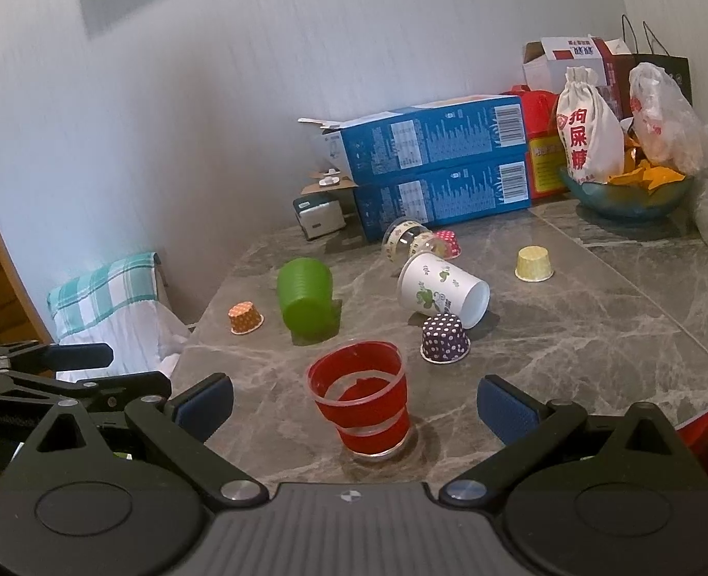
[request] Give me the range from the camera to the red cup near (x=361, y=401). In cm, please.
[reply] 24.1 centimeters.
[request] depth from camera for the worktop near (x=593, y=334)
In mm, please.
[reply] 319 millimeters.
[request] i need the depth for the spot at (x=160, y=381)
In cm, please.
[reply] 18.2 centimeters.
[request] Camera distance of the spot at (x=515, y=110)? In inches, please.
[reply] 22.2 inches.
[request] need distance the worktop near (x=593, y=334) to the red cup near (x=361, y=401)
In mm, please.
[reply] 242 millimeters.
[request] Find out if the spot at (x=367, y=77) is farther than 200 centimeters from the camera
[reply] No.
